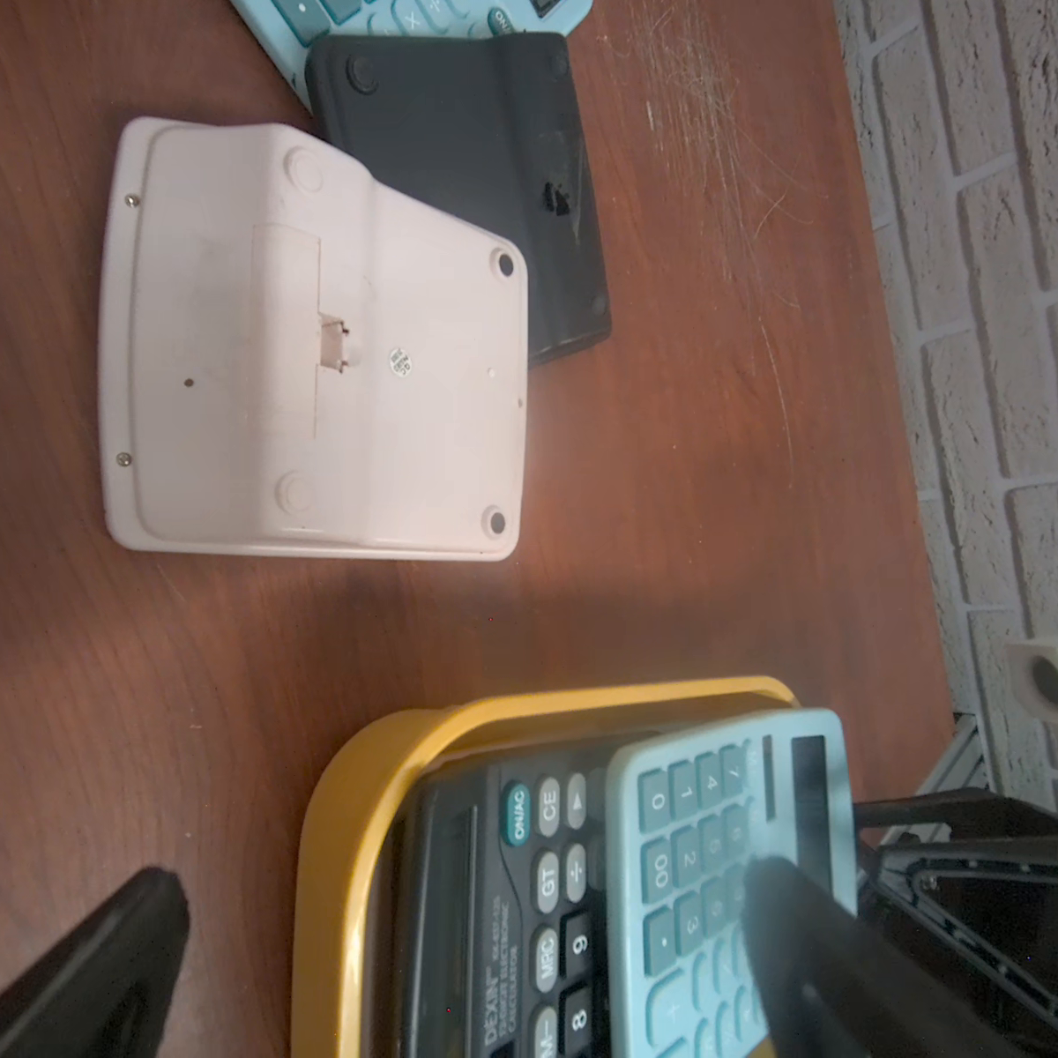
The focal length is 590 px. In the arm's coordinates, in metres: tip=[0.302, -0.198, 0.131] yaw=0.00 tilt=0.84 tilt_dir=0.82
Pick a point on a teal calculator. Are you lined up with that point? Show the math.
Teal calculator: pixel (720, 795)
Where the gripper would land if lowered vertically: (241, 751)
Error right in the picture ~ 0.126 m
Error up in the picture ~ -0.015 m
Picture right, in the arm's axes = (cos(yaw), sin(yaw)) = (cos(0.00), sin(0.00)) = (1.000, 0.000)
Picture up, in the arm's axes = (-sin(yaw), cos(yaw)) = (0.000, 1.000)
Move = error right * picture right + error up * picture up = 0.126 * (1.000, 0.000) + (-0.015) * (0.000, 1.000) = (0.126, -0.015) m
Target = tip + move = (0.302, -0.198) + (0.126, -0.015) = (0.428, -0.213) m
Distance to move = sqrt(0.126**2 + (-0.015)**2) = 0.127 m
Lined up (within 0.02 m)? 0.127 >= 0.02, so no
